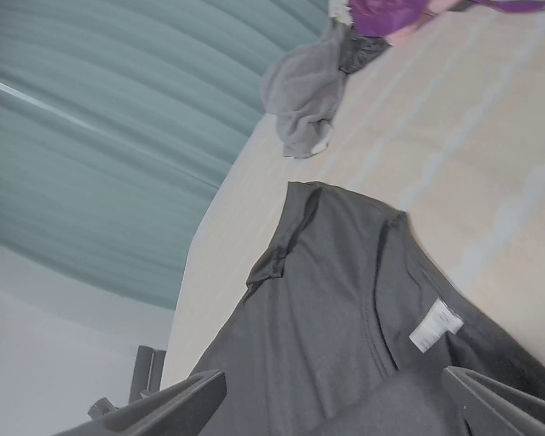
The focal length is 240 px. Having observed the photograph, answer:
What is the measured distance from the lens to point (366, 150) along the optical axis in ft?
0.828

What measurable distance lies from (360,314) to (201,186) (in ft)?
5.609

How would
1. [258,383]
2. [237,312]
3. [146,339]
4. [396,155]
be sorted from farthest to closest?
1. [146,339]
2. [237,312]
3. [258,383]
4. [396,155]

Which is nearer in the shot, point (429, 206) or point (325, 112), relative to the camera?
point (429, 206)

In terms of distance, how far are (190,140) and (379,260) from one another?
5.331 feet

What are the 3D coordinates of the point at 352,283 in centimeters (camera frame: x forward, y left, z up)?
(18.0, -6.4, -5.3)

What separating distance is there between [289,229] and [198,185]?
1.557 meters

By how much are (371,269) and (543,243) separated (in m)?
0.117

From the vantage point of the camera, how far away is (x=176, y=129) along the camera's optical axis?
151.7 centimetres

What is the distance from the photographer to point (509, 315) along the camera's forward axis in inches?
2.87

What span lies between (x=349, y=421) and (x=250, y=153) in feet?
3.035

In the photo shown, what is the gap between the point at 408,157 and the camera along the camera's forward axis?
190 millimetres

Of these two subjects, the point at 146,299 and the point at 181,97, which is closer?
the point at 181,97

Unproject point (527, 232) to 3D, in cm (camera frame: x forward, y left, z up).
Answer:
(8.0, -13.3, -0.2)

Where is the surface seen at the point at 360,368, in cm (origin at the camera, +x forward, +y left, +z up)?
(13.6, -5.7, -10.4)

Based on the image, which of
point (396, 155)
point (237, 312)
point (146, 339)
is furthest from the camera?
point (146, 339)

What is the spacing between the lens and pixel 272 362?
231mm

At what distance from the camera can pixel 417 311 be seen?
12.2 centimetres

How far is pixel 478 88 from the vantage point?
145 millimetres

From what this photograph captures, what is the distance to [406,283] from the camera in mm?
138

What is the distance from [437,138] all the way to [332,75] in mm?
302

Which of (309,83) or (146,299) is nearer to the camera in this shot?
(309,83)

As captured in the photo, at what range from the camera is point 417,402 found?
89mm
